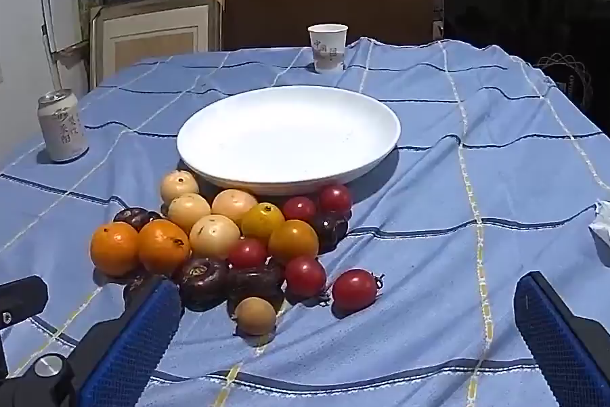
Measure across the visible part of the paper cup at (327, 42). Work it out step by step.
Real size ≈ 8.8 cm
Endpoints: (327, 24), (327, 71)
Apparent size = 71 - 24 = 47 px
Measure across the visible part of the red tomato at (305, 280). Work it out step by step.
Real size ≈ 3.0 cm
Endpoints: (305, 256), (305, 298)
Apparent size = 298 - 256 = 42 px
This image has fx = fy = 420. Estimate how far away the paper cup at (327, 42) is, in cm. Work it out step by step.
Depth = focal length · real size / apparent size = 420 · 8.8 / 47 = 78.6 cm
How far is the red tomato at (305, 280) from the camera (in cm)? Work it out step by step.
Depth = focal length · real size / apparent size = 420 · 3.0 / 42 = 30.0 cm
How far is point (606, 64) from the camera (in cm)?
144.5
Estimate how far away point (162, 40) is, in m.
1.536
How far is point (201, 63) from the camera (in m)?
0.846
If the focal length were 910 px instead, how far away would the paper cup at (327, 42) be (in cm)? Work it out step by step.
Depth = focal length · real size / apparent size = 910 · 8.8 / 47 = 170.4 cm
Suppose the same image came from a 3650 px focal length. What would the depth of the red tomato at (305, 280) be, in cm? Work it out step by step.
Depth = focal length · real size / apparent size = 3650 · 3.0 / 42 = 260.7 cm
